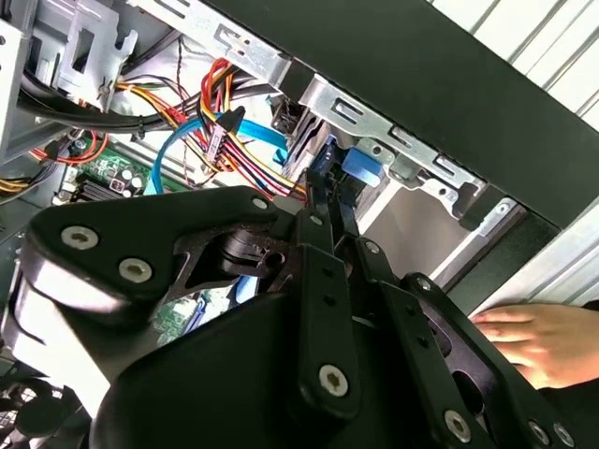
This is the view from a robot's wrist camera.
For the spot at (360,270) and the spot at (196,426), how much farther from the camera is the first, in centimeters?
Depth difference is 6.1 centimeters.
For the spot at (417,154) and the spot at (447,346), how much farther from the camera is the first, in centimeters?
Depth difference is 4.4 centimeters.
For the spot at (230,80) and the spot at (239,354), how much farther from the camera is the first, in centimeters?
Depth difference is 16.2 centimeters.
How far away does the spot at (551,415) sit from the point where this was shot, in centimeters?
I'd estimate 8.4 centimeters.
Straight-line distance, the spot at (447,346) to the spot at (551,415), in centimeters?
~2.8 centimeters
